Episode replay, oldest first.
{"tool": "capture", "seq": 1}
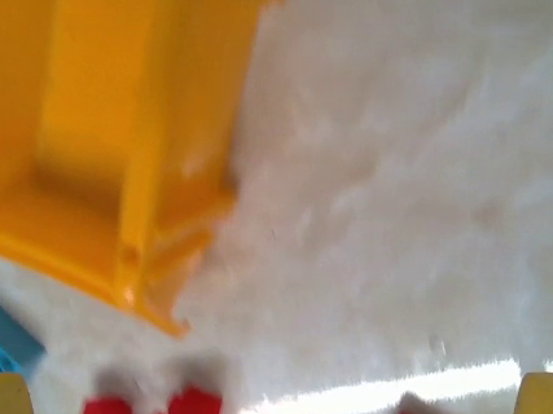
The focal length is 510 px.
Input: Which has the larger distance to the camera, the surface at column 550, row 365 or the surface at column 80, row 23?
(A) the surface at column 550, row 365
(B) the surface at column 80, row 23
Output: (B)
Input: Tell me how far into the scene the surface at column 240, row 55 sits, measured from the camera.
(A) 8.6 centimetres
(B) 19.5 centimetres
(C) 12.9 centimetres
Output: (B)
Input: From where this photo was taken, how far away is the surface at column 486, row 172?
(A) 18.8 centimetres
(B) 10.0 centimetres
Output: (A)
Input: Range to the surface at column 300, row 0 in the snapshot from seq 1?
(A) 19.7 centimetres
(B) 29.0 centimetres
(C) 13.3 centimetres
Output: (A)
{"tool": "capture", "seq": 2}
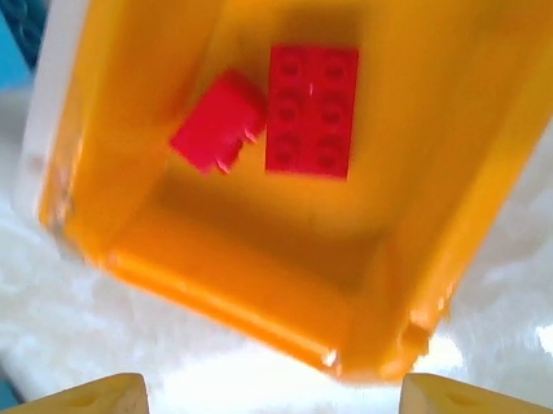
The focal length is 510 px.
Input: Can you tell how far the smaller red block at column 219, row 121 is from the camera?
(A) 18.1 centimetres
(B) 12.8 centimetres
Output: (A)
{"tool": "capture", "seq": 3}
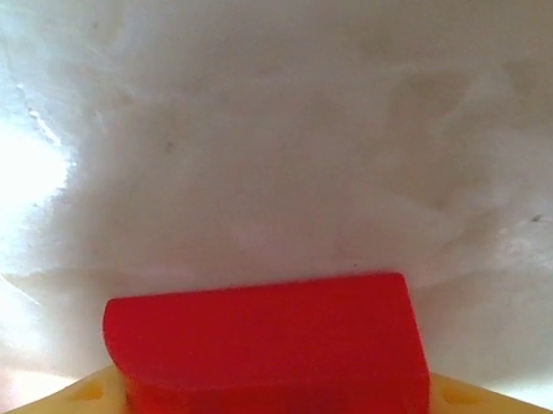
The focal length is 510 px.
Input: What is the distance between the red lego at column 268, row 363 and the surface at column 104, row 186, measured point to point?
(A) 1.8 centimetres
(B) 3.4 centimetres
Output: (B)
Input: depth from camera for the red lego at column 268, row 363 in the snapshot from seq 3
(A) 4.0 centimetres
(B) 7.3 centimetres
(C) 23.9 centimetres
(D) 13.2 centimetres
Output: (B)
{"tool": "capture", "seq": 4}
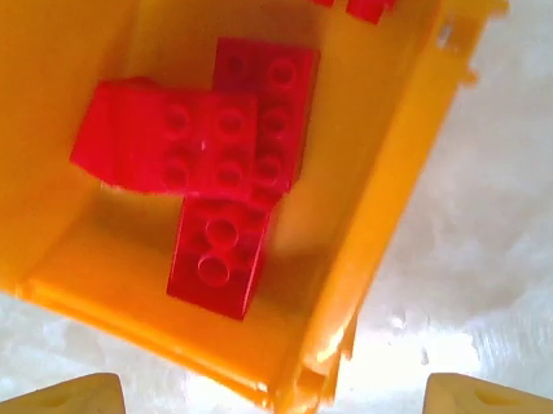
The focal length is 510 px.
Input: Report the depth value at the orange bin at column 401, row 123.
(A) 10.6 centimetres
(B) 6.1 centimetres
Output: (A)
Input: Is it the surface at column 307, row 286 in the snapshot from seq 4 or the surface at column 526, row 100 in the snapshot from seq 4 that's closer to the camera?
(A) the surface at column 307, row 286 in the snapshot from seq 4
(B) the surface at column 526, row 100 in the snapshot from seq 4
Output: (B)
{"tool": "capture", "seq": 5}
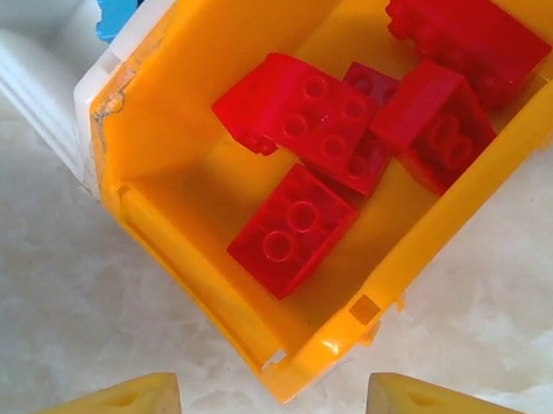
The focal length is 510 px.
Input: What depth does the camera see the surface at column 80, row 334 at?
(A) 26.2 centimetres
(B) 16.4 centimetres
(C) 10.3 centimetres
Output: (A)
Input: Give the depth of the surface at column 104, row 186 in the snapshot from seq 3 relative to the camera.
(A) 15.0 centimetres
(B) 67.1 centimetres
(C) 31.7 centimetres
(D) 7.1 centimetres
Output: (D)
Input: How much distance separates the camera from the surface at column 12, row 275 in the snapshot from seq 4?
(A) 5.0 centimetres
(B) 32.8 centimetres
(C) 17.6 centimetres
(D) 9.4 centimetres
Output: (C)
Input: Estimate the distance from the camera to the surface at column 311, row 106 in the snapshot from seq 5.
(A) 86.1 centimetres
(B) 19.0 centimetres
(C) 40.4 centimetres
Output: (B)
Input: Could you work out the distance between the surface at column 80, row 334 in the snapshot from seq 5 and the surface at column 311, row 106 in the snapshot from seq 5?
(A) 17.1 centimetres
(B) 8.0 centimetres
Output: (A)
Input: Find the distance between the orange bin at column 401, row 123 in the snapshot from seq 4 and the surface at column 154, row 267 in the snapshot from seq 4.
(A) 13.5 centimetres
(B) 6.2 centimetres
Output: (A)
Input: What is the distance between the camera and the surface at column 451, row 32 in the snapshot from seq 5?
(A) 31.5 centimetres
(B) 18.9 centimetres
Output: (B)
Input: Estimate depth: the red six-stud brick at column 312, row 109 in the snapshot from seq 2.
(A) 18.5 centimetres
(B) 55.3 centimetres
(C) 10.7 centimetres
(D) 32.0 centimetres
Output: (A)
